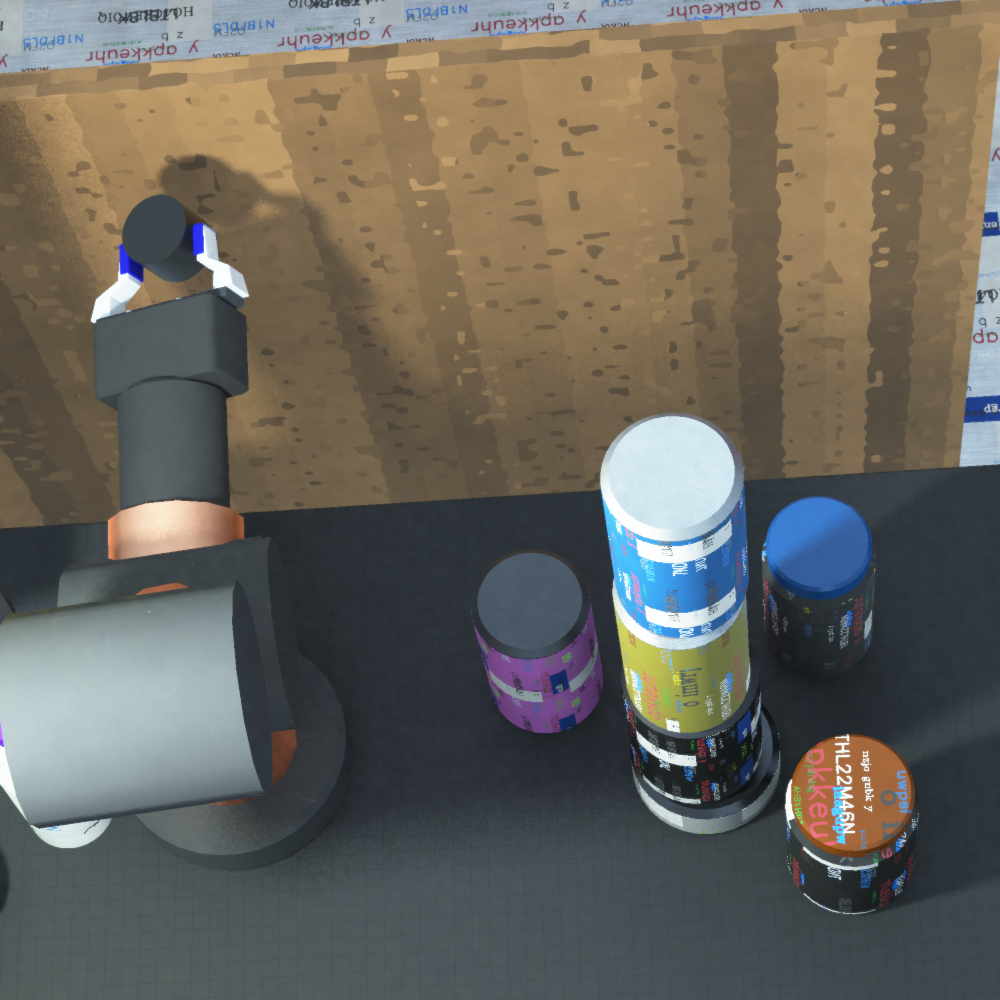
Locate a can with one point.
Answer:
(676, 524)

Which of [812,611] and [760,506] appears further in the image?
[760,506]

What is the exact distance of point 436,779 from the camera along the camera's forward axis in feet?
5.639

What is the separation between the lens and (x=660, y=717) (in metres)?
1.546

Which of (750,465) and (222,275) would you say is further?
(750,465)

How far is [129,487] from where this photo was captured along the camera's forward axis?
169.0 cm

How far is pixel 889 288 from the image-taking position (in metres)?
1.996

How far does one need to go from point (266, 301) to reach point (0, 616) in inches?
17.04

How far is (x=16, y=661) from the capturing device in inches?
53.88

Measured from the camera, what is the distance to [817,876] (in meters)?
1.613

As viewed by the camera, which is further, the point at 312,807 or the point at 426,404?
the point at 426,404

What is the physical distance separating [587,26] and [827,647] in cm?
111.3

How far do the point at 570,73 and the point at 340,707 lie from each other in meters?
0.399

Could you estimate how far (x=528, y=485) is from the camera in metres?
2.255

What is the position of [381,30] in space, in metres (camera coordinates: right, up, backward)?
(-0.108, 0.426, -2.680)

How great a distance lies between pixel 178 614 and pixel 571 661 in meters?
0.327

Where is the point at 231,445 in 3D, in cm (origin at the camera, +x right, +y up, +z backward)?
(-19.8, 4.0, -218.2)

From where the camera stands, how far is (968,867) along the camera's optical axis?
65.56 inches
